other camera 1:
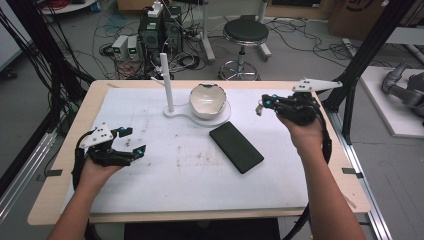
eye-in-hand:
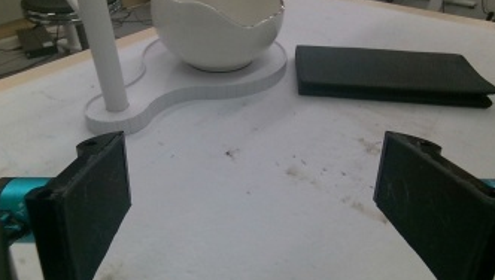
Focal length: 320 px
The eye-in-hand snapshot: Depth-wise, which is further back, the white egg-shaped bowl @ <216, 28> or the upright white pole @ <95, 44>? white egg-shaped bowl
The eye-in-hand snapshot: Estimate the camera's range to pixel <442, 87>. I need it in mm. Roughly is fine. 325
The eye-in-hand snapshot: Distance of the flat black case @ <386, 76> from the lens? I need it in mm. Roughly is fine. 338
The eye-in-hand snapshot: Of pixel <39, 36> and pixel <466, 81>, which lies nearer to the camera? pixel <466, 81>
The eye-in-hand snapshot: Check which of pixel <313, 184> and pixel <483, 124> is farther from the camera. pixel <483, 124>
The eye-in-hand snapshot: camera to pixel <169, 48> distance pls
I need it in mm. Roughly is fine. 322
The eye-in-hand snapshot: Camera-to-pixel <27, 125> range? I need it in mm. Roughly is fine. 278
